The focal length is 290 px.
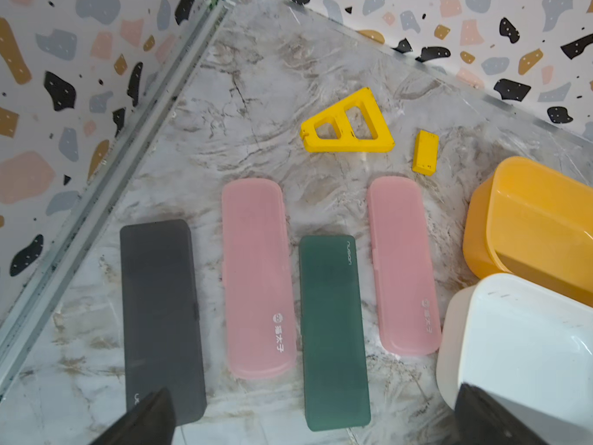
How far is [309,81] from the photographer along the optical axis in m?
0.45

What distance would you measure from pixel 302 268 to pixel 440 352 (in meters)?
0.19

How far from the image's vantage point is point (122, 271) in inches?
12.33

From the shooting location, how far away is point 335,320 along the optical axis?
1.067 feet

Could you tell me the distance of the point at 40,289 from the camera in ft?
1.15

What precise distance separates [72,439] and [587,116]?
828 millimetres

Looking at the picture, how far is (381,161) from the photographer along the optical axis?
42.5 centimetres

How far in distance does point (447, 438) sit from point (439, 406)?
0.03 metres

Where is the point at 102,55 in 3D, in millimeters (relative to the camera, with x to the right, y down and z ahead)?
(-227, -185, 373)

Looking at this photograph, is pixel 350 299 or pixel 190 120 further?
pixel 190 120

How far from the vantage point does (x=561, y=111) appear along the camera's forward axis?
0.49 meters

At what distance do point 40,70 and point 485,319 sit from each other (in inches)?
22.07

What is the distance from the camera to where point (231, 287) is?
0.33 metres

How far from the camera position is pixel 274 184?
37.4cm

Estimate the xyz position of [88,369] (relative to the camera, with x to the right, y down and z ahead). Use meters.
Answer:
(-0.209, 0.139, 0.304)

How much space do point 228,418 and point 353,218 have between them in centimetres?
26.2

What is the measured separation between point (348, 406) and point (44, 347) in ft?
1.03

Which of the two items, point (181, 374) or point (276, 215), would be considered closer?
point (181, 374)

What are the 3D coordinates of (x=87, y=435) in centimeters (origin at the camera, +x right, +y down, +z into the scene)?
(-20.1, 19.2, 28.7)

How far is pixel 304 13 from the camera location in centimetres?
49.3

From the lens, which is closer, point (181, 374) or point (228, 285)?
point (181, 374)
